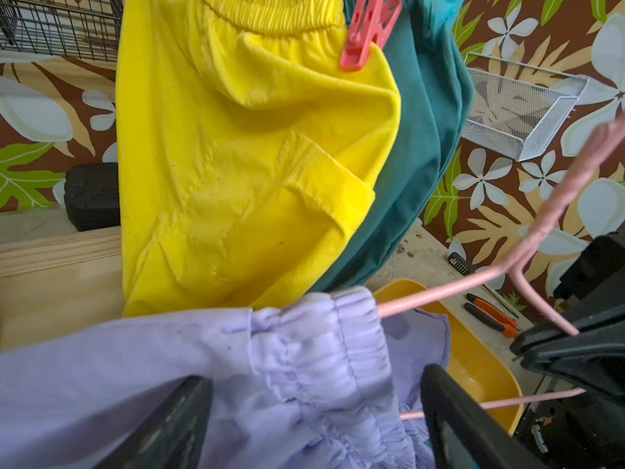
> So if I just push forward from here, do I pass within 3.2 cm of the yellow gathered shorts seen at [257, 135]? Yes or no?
No
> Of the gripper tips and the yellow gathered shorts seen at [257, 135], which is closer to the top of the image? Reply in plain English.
The yellow gathered shorts seen at [257, 135] is nearer the top of the image than the gripper tips.
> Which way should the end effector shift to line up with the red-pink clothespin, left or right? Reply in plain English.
The red-pink clothespin is positioned to the gripper's right.
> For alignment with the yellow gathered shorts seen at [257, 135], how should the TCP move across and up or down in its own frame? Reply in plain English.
The in-plane displacement from the gripper axis to the yellow gathered shorts seen at [257, 135] amounts to 5.0 cm left and 5.7 cm up.
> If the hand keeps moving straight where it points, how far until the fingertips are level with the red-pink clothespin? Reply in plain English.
The forward distance from the fingertips along the approach axis to the red-pink clothespin is 9.6 cm.
